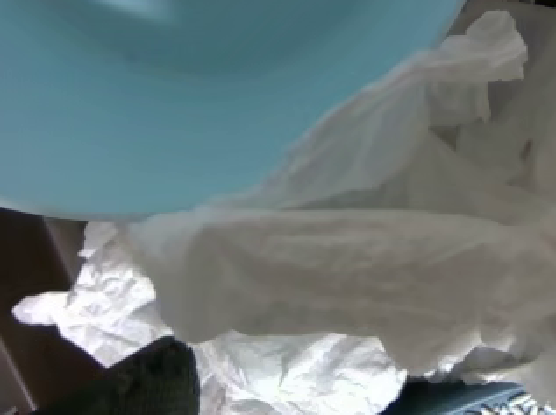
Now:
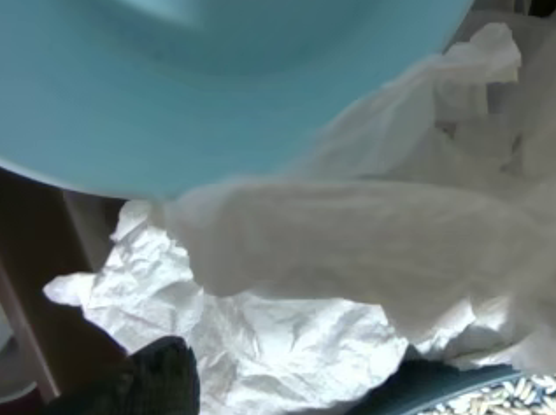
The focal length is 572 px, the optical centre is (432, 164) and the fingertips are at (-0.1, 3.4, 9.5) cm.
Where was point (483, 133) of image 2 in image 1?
[487, 139]
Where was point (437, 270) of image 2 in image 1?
[439, 308]
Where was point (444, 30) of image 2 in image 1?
[439, 22]
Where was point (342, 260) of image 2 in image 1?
[332, 299]
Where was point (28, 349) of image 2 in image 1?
[6, 371]
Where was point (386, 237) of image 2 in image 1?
[382, 274]
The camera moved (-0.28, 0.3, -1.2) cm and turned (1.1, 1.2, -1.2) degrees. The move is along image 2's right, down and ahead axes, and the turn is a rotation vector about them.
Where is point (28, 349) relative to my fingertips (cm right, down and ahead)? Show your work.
Same point in image 1: (6, 371)
Lens distortion: small
Corrected for the turn = (6, 371) rotated by (-1.1, -1.2, 1.2) degrees = (-21, 378)
Parallax in x = -21 − 28 = -49 px
Pixels from centre = -21 − 432 = -453 px
Depth = (focal length × move right − pixels from centre × move ahead) ÷ parallax = (572 × (-0.28) − (-453) × (-1.2)) ÷ (-49) = (-160.16 − 543.6) ÷ (-49) = -703.76 ÷ (-49) = 14.4 cm
Right of the camera = (x − centre x) × depth ÷ focal length = (28 − 432) × 14.4 ÷ 572 = -10.2 cm
Down from the camera = (y − centre y) × depth ÷ focal length = (349 − 164) × 14.4 ÷ 572 = 4.7 cm
Offset = (right, down, depth) − fingertips = (-10.2, 4.7, 14.4) − (-0.1, 3.4, 9.5) = (-10.1, 1.3, 4.9) cm
Between the fingers? no
